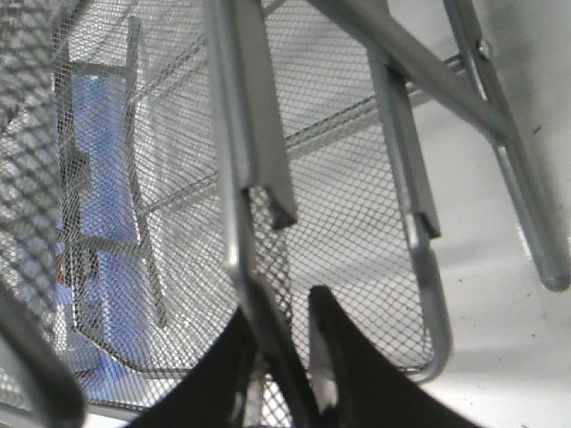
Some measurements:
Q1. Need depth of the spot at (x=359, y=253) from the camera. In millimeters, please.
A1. Roughly 221 mm

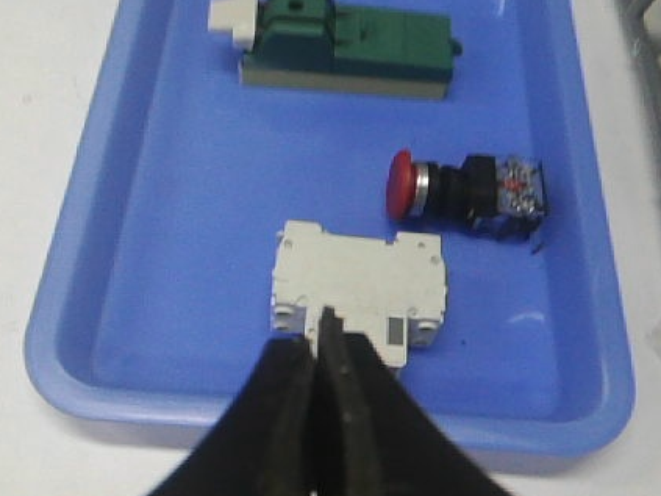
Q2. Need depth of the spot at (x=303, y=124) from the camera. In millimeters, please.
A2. Roughly 426 mm

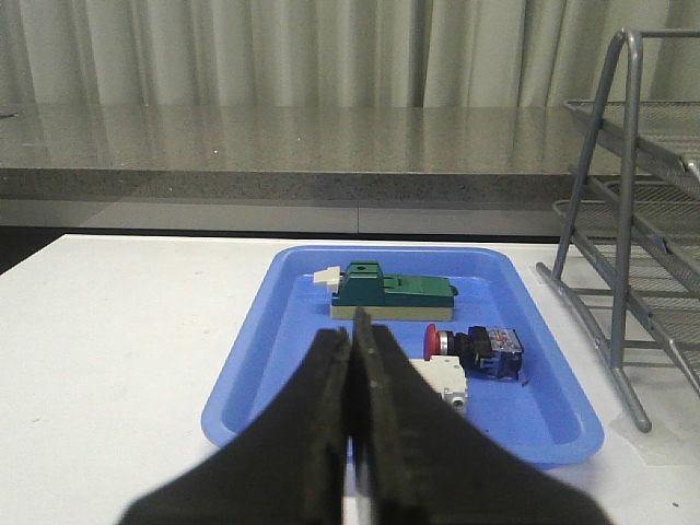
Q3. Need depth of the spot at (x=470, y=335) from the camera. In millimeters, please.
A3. Roughly 444 mm

